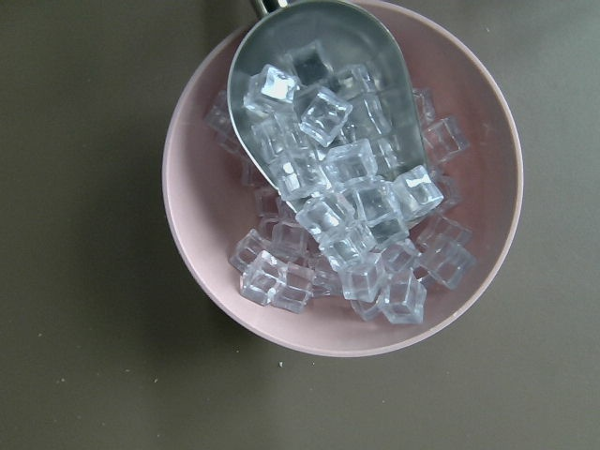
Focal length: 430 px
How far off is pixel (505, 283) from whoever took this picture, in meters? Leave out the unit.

0.335

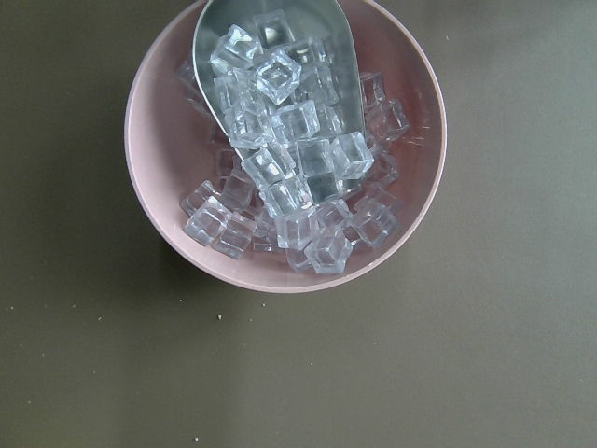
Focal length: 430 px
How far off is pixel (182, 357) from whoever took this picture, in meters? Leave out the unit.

0.353

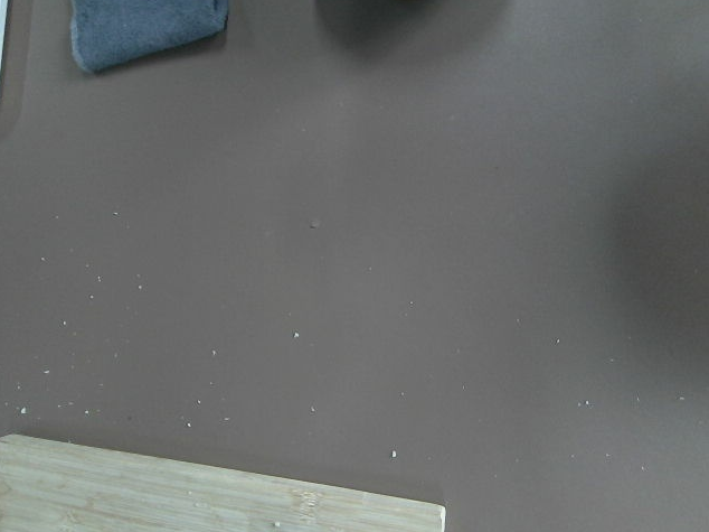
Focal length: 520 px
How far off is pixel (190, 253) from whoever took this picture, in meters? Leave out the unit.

0.376

